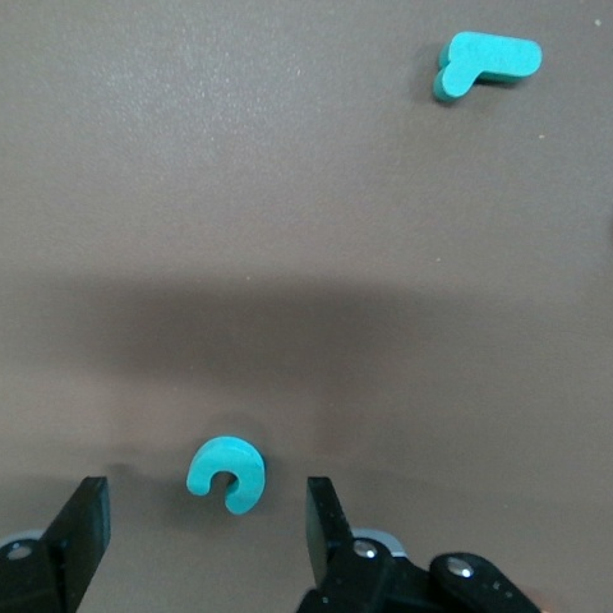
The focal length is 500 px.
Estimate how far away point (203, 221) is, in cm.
14.9
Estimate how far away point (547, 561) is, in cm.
17.4
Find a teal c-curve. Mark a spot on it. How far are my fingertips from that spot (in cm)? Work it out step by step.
Where the fingertips would meet: pixel (206, 499), depth ≈ 16.4 cm
Teal c-curve: pixel (230, 448), depth ≈ 15.9 cm
Ahead = object depth - fingertip depth = 15.9 - 16.4 = -0.5 cm
Right of the fingertips ≈ 0.8 cm
Down from the fingertips ≈ -1.8 cm
Total distance = sqrt(ahead^2 + right^2 + down^2) = sqrt((-0.5)^2 + 0.8^2 + (-1.8)^2) = 2.0 cm
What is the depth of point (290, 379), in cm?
16.0
